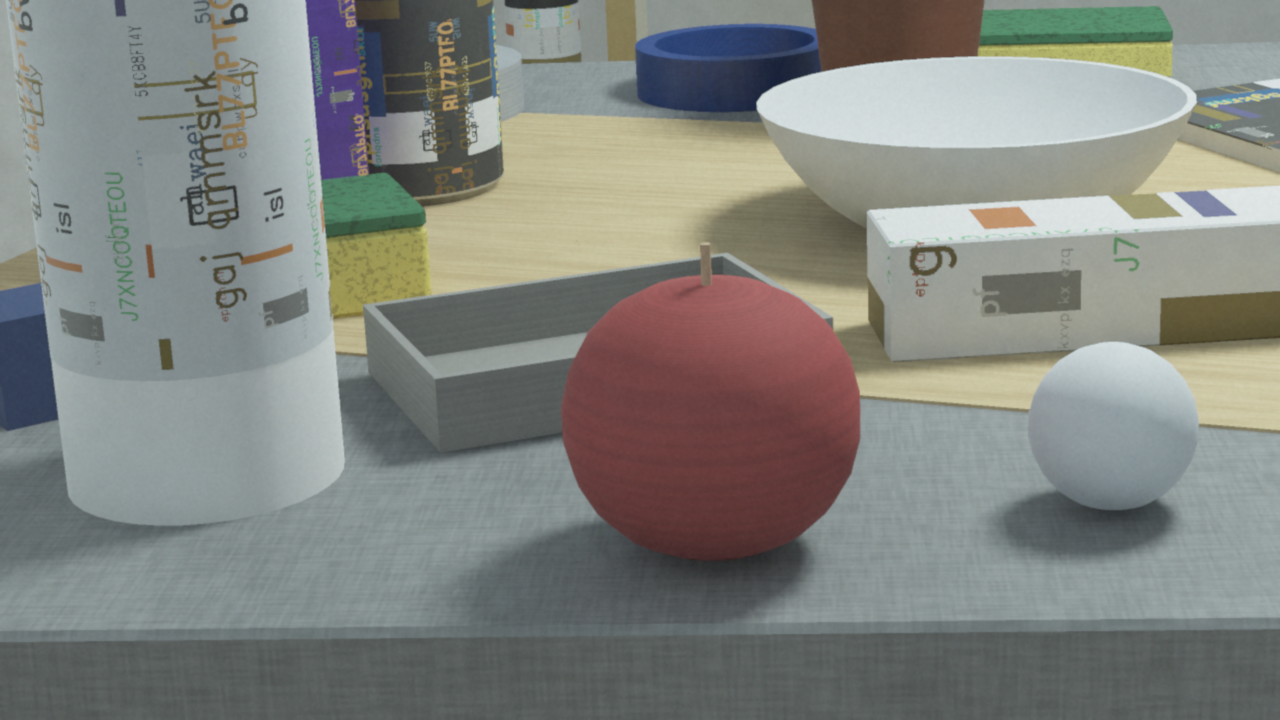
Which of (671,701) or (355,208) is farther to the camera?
(355,208)

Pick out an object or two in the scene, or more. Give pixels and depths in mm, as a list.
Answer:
- bowl (974, 118): 922 mm
- ball (1113, 426): 578 mm

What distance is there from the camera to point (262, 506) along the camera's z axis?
0.624 metres

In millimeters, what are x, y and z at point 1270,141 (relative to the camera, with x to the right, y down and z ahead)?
(250, -86, 934)

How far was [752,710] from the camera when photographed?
1.806ft

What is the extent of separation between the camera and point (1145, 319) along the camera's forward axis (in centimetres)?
72.1

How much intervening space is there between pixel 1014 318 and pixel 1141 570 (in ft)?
0.542

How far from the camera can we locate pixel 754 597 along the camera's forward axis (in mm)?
559

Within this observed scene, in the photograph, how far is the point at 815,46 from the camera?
1.096 meters

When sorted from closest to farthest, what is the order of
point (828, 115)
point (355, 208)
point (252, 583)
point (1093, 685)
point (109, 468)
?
point (1093, 685) → point (252, 583) → point (109, 468) → point (355, 208) → point (828, 115)

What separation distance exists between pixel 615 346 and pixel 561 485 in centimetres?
8.6

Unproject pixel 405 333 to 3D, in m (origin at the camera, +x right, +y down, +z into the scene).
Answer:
(-0.073, -0.008, 0.731)

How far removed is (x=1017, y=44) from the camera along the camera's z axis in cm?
110.8

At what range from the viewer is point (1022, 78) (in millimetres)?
921

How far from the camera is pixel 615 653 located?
54.8 cm

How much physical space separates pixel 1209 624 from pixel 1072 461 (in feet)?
0.207

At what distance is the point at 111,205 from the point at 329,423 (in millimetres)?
88

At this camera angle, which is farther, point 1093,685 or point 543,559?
point 543,559
